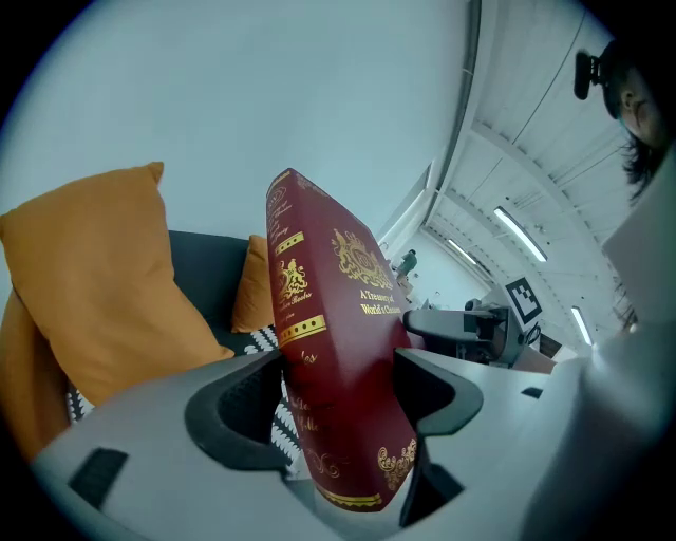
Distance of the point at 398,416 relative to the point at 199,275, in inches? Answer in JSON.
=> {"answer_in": 22.8}
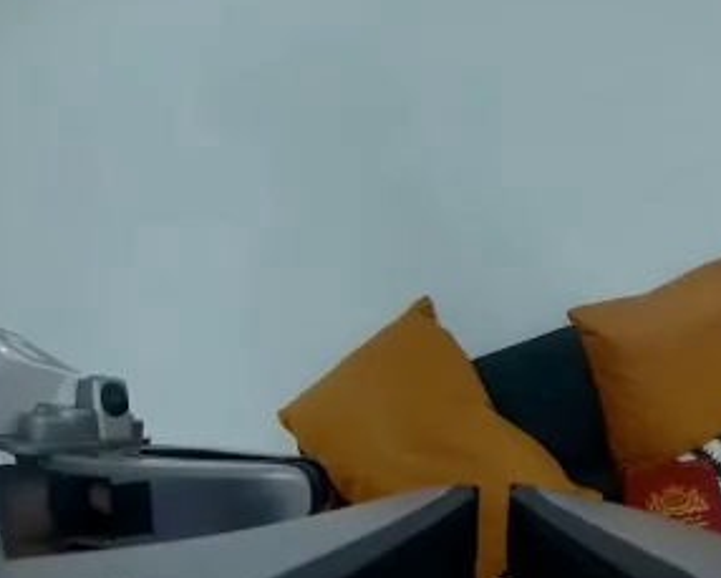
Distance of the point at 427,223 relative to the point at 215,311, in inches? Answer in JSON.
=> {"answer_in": 20.1}
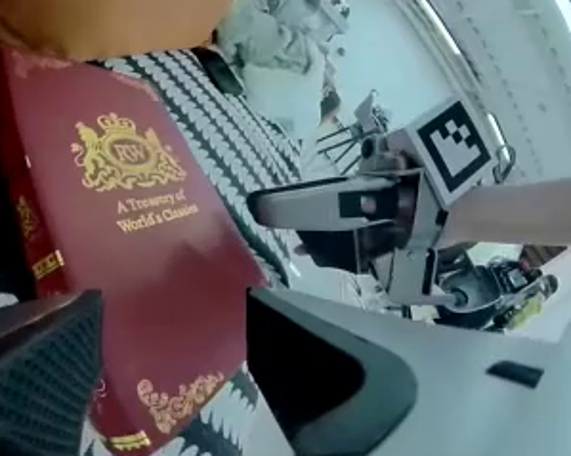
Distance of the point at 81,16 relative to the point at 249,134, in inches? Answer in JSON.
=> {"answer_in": 15.2}
